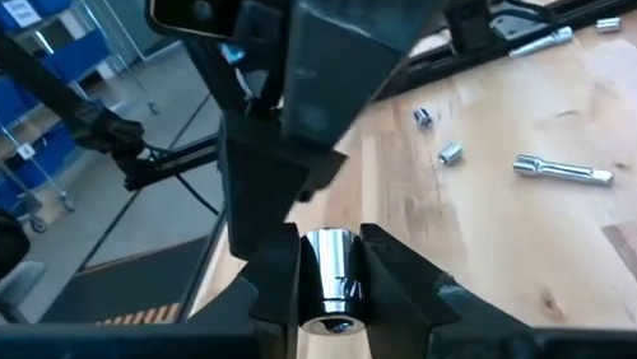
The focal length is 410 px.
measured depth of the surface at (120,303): 1.85 meters.
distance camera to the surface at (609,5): 0.52 meters.
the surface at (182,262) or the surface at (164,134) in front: The surface at (182,262).
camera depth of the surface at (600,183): 0.33 meters.
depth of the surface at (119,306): 1.85 meters.
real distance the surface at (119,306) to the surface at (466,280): 1.92 meters.
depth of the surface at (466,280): 0.31 meters.
